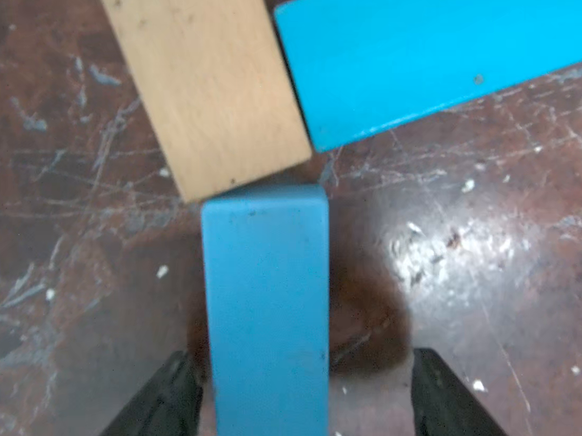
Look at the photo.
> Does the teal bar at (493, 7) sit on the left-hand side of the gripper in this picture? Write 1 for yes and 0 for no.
0
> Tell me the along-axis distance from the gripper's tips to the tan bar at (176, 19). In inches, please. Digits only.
0.5
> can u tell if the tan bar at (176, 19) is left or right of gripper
left
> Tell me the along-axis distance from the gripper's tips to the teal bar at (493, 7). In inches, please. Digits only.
0.6
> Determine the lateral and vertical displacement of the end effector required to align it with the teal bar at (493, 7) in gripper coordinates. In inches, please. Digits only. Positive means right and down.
1.5, -3.3
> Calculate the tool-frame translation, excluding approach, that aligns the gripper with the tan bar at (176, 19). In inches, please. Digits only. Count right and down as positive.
-1.0, -3.2
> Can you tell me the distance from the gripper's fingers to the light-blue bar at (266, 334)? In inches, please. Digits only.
0.7
